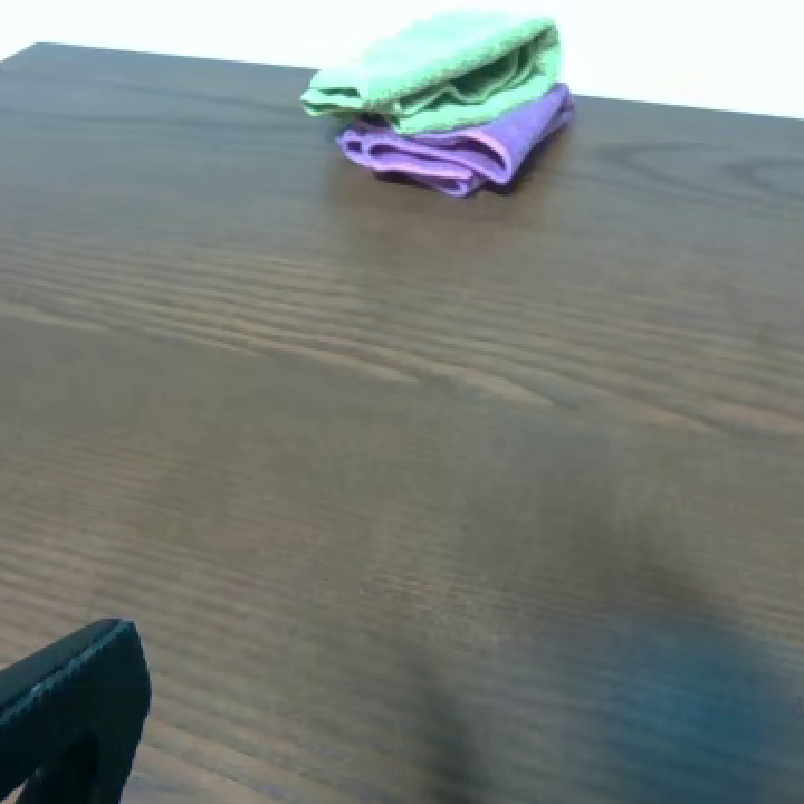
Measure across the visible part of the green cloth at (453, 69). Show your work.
True size ≈ 17.0 cm
Opposite edges: (305, 103), (560, 46)
Apparent size = sqrt((560 - 305)^2 + (103 - 46)^2) = 261 px
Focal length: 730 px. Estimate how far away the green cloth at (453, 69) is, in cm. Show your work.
Depth = focal length * true size / apparent size = 730 * 17.0 / 261 = 47.5 cm
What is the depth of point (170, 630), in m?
0.246
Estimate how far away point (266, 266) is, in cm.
39.9
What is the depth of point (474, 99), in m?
0.456
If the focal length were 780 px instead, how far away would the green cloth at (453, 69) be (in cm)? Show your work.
Depth = focal length * true size / apparent size = 780 * 17.0 / 261 = 50.8 cm
